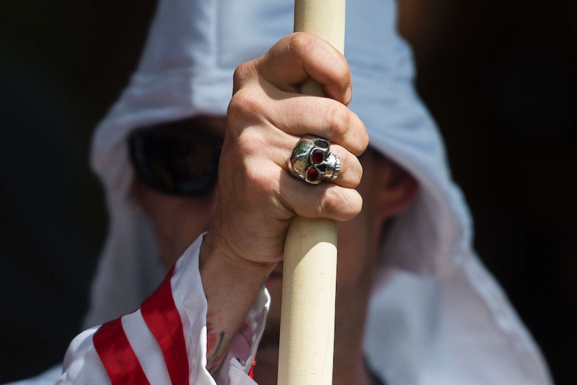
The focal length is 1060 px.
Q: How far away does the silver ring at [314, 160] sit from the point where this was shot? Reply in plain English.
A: I'd estimate 57.5 centimetres.
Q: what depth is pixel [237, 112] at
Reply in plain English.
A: 60.4 centimetres, roughly.
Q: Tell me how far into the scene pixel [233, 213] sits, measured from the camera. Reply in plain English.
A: 61.0 centimetres.
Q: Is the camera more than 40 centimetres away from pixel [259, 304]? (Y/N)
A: Y
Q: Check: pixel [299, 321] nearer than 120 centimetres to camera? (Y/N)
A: Y
